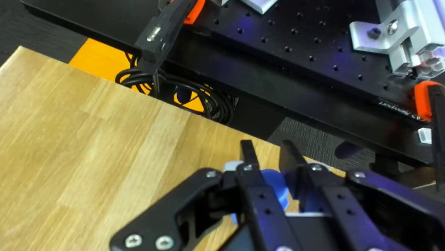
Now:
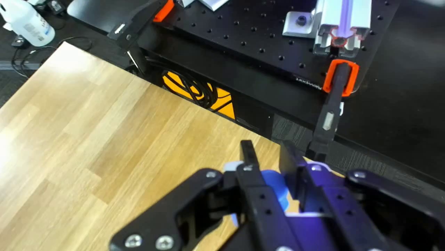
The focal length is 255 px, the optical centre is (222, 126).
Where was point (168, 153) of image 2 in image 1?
hidden
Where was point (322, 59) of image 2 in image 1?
[399, 78]
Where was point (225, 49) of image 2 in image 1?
[287, 65]
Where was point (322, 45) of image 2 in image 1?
[409, 64]
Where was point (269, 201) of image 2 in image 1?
on the gripper
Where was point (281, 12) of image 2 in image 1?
[340, 21]
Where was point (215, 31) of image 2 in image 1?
[271, 41]
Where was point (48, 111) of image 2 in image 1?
[19, 167]
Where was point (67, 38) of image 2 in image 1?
out of view
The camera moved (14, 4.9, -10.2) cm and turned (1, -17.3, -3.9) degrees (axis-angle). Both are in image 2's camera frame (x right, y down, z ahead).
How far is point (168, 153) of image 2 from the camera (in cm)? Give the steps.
Match in image 1: hidden, so can't triangulate
Depth ≈ 29.8 cm
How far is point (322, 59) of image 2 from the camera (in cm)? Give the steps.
Match in image 1: (399, 78)
Lens distortion: small
With the camera's turn undone = (399, 78) rotated by (-1, 17.3, 3.9) degrees = (552, 87)
Parallax in x = 552 - 322 = 230 px
Pixels from centre = 552 - 222 = 330 px
Depth = (focal length * move right - pixels from centre * move ahead) / parallax = (255 * 14 - 330 * (-10.2)) / 230 = (3570 - (-3366)) / 230 = 6936 / 230 = 30.2 cm
